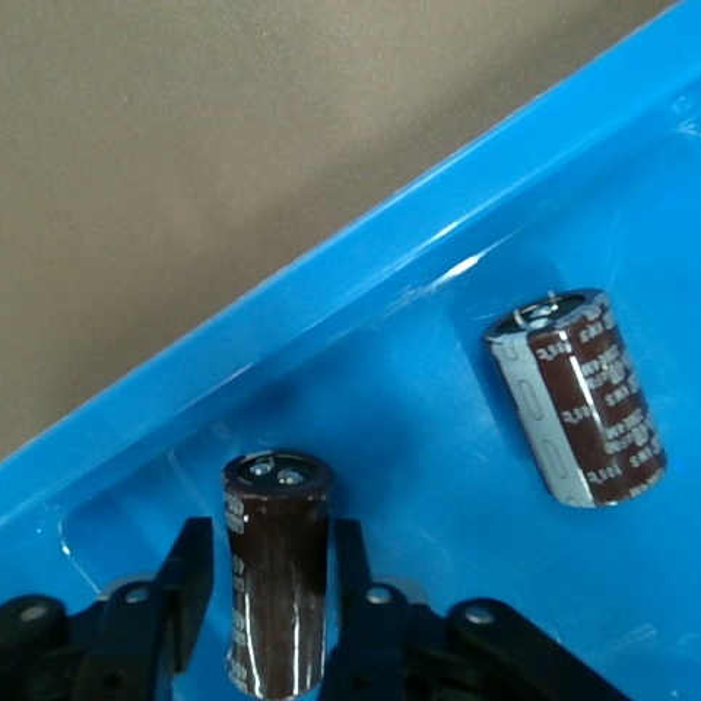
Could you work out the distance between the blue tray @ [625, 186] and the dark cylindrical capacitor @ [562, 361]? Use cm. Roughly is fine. 5
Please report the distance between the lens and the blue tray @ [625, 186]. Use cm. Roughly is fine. 14
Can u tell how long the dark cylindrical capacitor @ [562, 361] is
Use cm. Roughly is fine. 5
